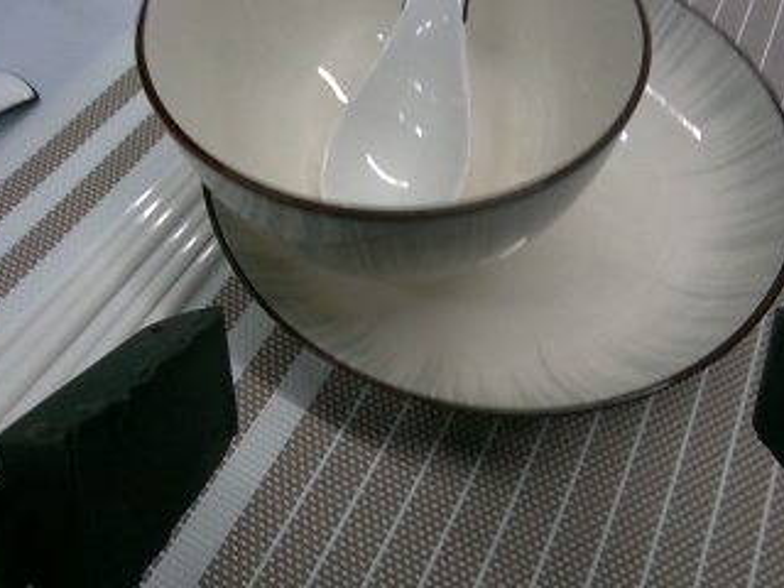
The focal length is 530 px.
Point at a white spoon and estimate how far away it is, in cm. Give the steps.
Pixel: (400, 138)
Opposite edges: (349, 104), (469, 104)
Size in the image = 469 − 349 = 120 px
Actual size ≈ 3.7 cm
Distance from the camera = focal length × actual size / size in the image = 530 × 3.7 / 120 = 16.3 cm
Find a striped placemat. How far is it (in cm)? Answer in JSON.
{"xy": [378, 488], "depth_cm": 14.4}
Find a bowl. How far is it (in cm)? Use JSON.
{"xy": [253, 67], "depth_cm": 15.4}
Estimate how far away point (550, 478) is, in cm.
14.7
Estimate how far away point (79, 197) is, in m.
0.180
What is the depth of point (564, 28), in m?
0.150
